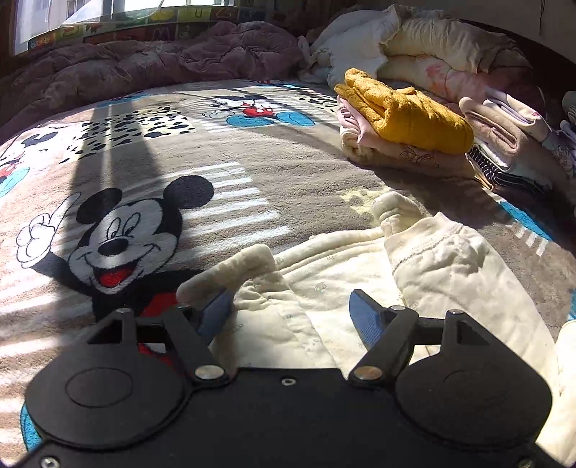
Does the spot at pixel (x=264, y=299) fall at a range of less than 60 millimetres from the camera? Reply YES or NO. NO
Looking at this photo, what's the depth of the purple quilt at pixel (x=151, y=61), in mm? 856
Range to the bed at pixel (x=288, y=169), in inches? 12.8
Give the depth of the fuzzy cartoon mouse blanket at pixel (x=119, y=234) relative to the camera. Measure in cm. 20.7
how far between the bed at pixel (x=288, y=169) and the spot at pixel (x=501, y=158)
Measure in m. 0.400
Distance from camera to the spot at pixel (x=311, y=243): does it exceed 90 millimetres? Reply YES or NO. YES
